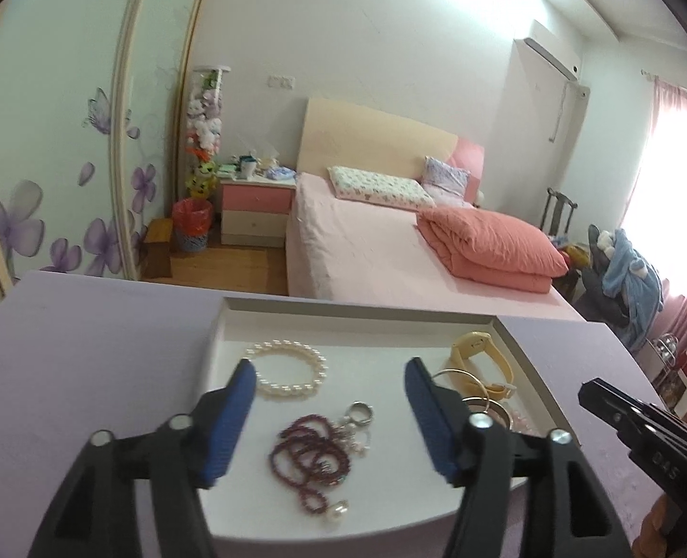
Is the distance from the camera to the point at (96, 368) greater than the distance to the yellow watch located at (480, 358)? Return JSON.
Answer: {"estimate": false}
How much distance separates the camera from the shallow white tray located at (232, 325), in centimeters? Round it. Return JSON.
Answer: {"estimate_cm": 26}
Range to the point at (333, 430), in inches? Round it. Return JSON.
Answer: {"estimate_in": 8}
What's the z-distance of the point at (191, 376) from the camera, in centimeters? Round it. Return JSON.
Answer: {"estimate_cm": 21}
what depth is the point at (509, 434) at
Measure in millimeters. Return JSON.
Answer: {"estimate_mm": 65}
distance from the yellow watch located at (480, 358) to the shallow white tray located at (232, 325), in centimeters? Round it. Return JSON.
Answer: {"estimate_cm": 28}
